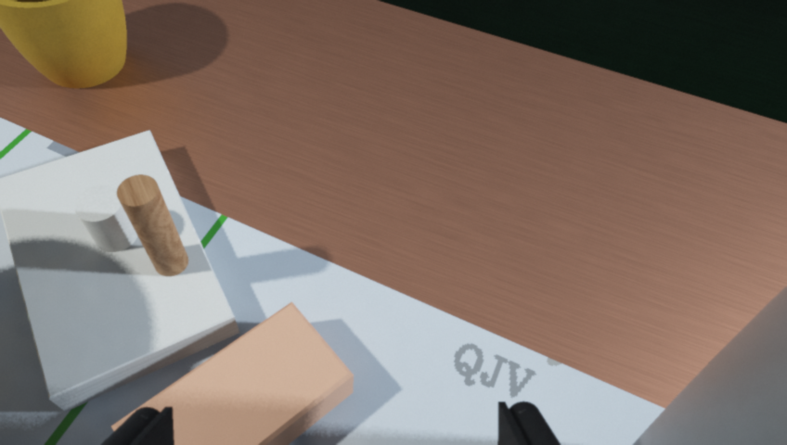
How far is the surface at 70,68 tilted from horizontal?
~78°.
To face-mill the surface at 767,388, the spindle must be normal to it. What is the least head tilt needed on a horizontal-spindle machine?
~4°.
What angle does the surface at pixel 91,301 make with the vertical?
~90°.
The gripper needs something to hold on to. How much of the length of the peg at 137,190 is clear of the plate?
~39 millimetres.
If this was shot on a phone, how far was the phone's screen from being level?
~34°.
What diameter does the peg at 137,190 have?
~11 millimetres.
